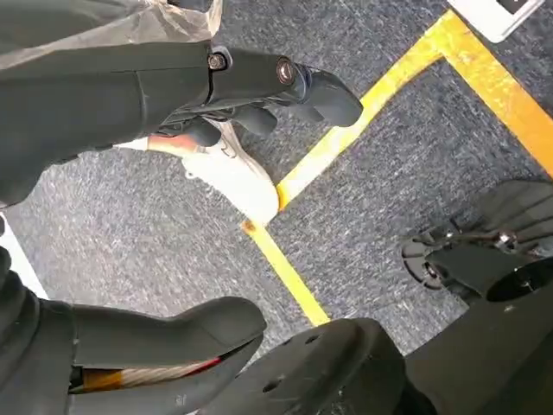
the point at x=287, y=152 z-depth (cm) = 72
the point at x=124, y=193 depth value (cm) = 107
larger camera distance the point at x=85, y=194 or the point at x=303, y=59 = point at x=85, y=194
the point at x=272, y=268 to the point at x=85, y=194 straight line (cm) = 78
range the point at x=341, y=215 to the point at x=124, y=193 (cm) = 69
line length the point at x=303, y=59 to the point at x=287, y=152 (cm) = 17
depth to the point at x=272, y=268 (cm) = 78
